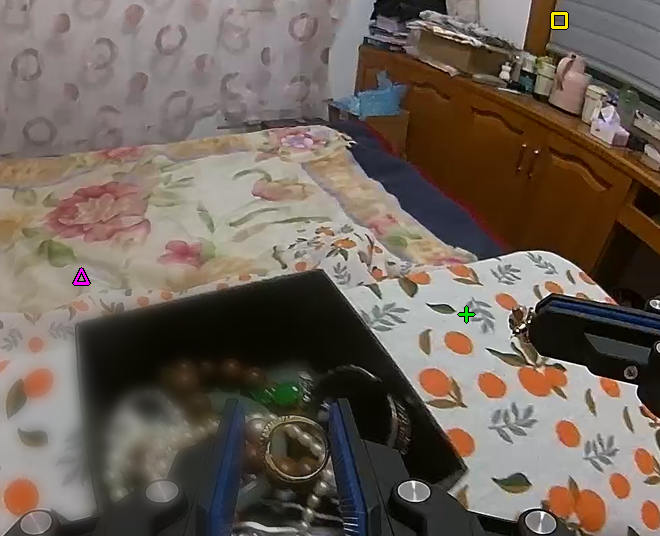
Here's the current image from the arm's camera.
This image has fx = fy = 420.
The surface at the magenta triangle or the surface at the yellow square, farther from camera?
surface at the yellow square
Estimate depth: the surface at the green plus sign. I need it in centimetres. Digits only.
30.1
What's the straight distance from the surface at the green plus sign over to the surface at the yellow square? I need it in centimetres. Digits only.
193.8
